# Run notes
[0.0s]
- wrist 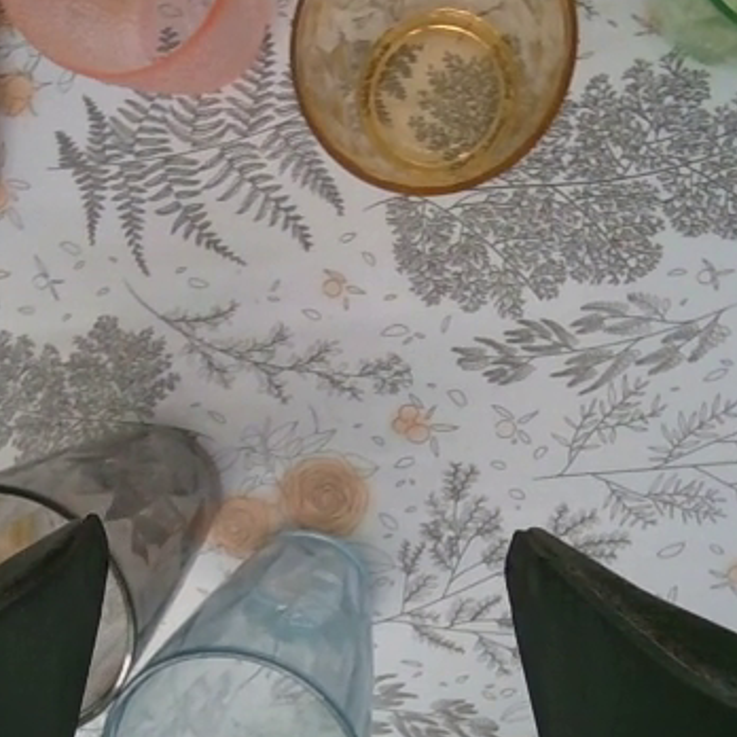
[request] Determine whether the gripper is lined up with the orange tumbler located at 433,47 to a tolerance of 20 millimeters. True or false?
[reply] false
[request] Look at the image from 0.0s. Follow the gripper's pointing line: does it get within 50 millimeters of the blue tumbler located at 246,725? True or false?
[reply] false
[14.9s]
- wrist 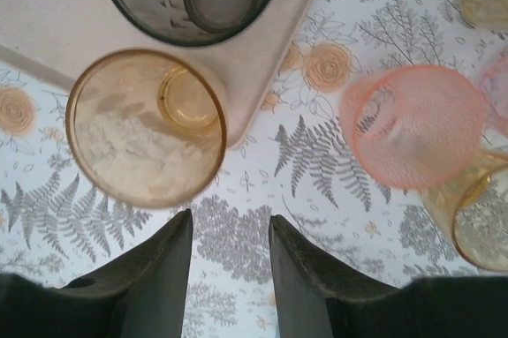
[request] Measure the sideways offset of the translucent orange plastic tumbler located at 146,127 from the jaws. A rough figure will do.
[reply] left by 46 millimeters
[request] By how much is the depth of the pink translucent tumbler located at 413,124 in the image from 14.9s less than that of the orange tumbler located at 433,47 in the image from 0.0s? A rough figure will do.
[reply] 117 millimeters
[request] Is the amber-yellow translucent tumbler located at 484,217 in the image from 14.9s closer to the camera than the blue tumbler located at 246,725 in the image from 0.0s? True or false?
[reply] false
